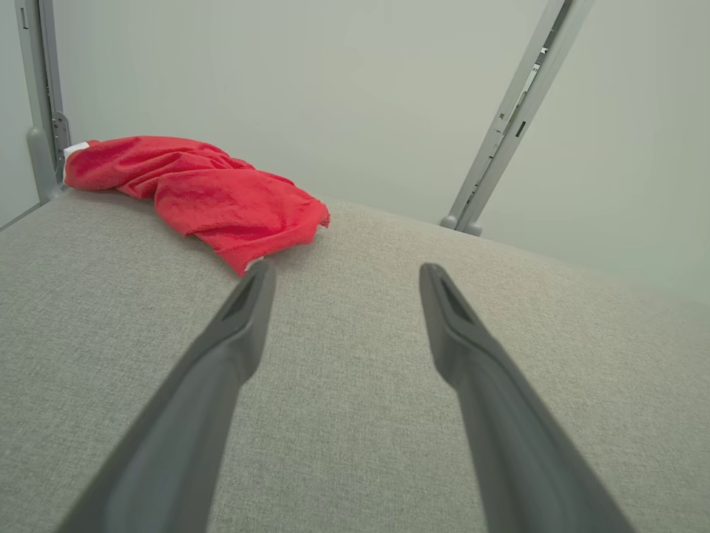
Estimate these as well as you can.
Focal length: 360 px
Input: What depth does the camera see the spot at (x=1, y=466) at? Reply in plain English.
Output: It's roughly 17.9 cm from the lens.
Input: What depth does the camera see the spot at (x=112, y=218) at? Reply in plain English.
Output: It's roughly 35.2 cm from the lens.
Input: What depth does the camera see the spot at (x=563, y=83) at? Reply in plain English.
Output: It's roughly 75.9 cm from the lens.
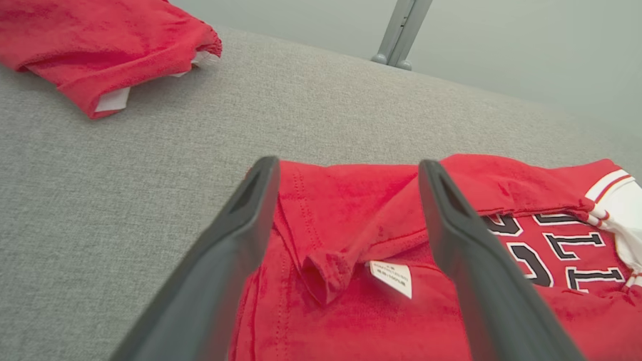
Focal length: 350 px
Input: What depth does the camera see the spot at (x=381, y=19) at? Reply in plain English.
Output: It's roughly 78.2 cm from the lens.
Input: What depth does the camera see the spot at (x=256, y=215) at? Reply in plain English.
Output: It's roughly 8.1 cm from the lens.
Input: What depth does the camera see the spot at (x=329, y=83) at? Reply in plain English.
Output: It's roughly 37.3 cm from the lens.
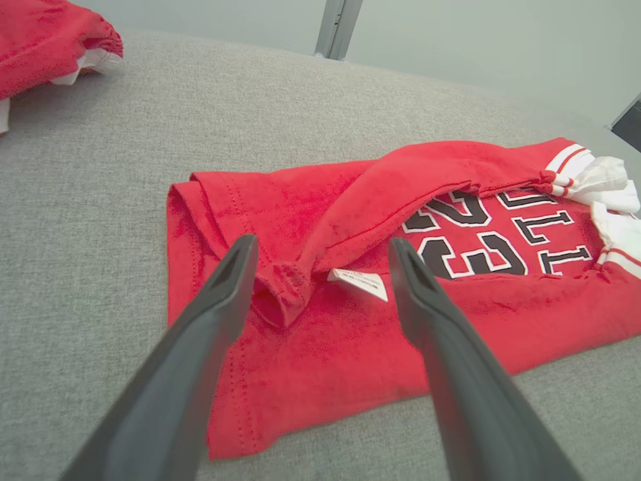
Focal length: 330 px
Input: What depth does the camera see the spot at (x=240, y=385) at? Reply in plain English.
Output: It's roughly 13.4 cm from the lens.
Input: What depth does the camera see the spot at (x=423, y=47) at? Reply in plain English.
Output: It's roughly 78.6 cm from the lens.
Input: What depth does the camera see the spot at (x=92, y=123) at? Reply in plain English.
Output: It's roughly 20.3 cm from the lens.
